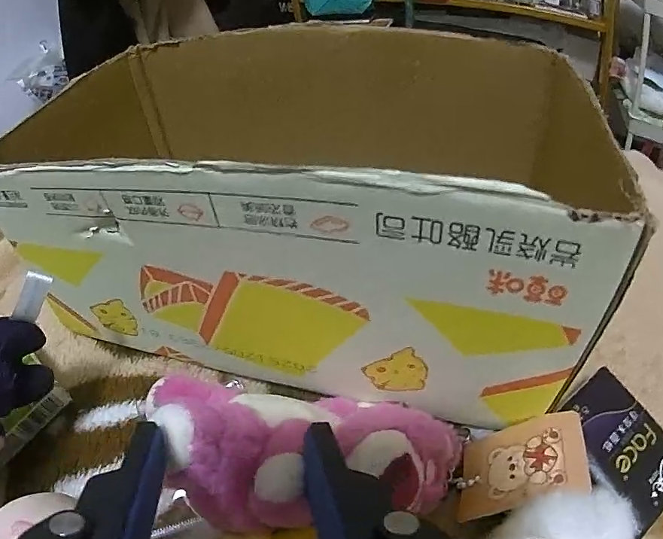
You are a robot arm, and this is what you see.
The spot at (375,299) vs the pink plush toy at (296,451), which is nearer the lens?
pink plush toy at (296,451)
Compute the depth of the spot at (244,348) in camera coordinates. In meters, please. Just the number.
0.183
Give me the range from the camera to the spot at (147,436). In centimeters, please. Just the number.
9.8
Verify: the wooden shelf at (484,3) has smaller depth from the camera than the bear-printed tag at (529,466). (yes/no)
no
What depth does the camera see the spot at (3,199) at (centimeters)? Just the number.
15.3
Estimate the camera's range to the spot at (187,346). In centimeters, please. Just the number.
19.5
